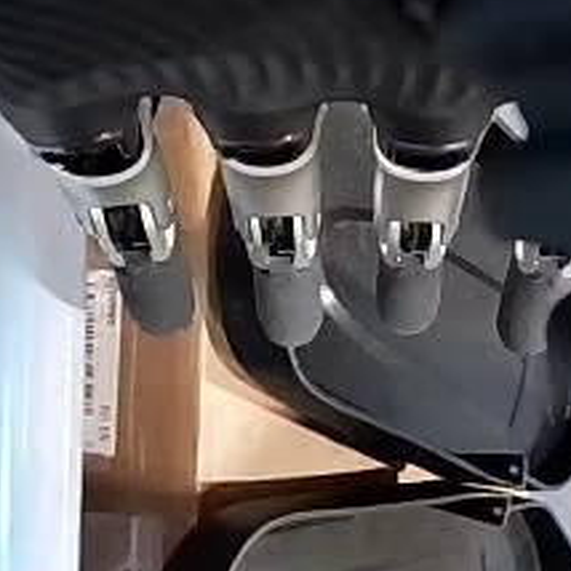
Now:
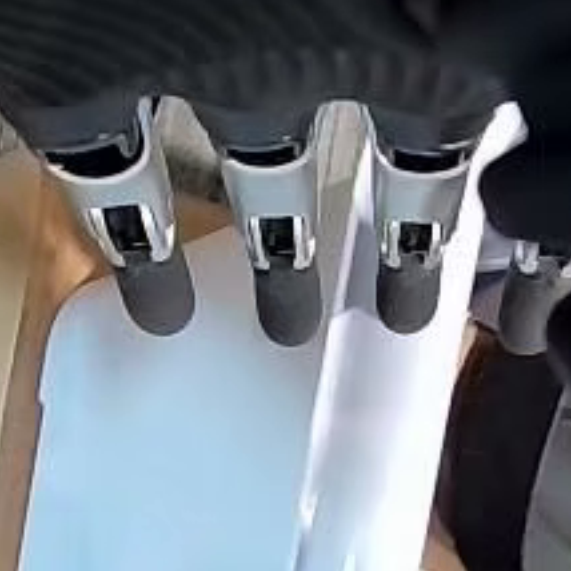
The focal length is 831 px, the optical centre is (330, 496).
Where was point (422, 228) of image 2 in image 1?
on the gripper
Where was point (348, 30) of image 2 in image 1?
on the gripper
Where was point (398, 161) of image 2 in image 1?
on the gripper
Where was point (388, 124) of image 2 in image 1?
on the gripper
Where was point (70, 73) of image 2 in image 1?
on the gripper
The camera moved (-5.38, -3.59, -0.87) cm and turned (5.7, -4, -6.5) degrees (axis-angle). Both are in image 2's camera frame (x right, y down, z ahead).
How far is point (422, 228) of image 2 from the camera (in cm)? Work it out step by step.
Match in image 1: it moves with the camera, so can't triangulate
Depth: about 14.6 cm
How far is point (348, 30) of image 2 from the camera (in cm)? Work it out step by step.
Match in image 1: it moves with the camera, so can't triangulate
Depth: about 7.1 cm
